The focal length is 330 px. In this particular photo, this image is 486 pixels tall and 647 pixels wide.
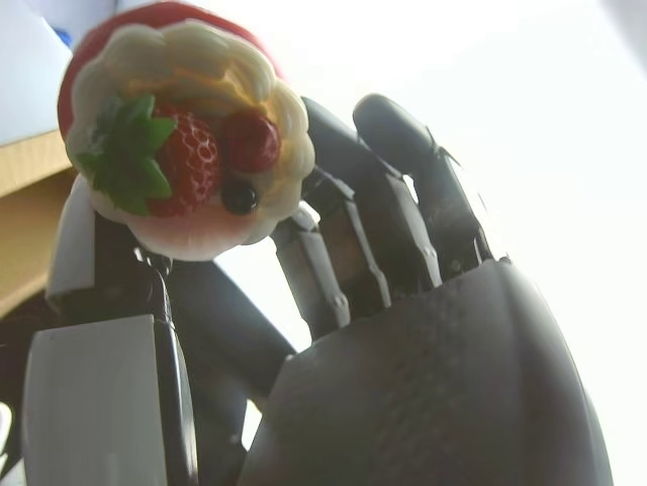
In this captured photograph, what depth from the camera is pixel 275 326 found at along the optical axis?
0.572 m

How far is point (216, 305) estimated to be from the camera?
0.567 m

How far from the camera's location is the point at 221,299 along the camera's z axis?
0.571 meters

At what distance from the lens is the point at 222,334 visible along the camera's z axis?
1.842 ft
